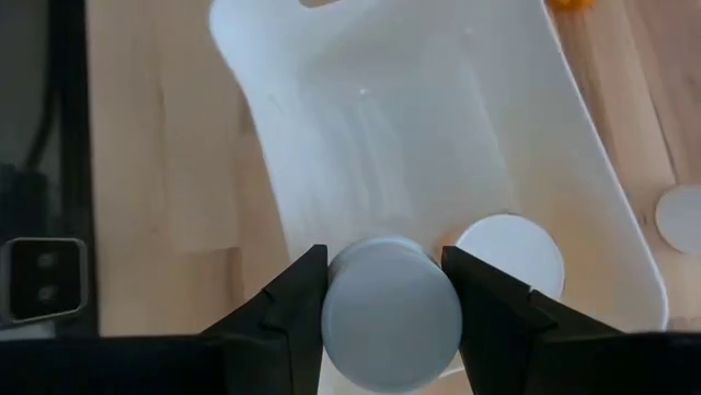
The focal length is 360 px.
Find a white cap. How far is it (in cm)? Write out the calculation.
Location: (509, 252)
Edges: (474, 223), (564, 271)
Size in pixels = √((564 - 474)² + (271 - 223)²) = 102 px
True size ≈ 3.8 cm
Distance = focal length · true size / size in pixels = 360 · 3.8 / 102 = 13.4 cm
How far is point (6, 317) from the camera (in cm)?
17.0
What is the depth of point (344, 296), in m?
0.079
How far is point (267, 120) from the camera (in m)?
0.226
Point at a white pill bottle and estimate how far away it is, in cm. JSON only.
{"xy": [391, 298], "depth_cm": 7.8}
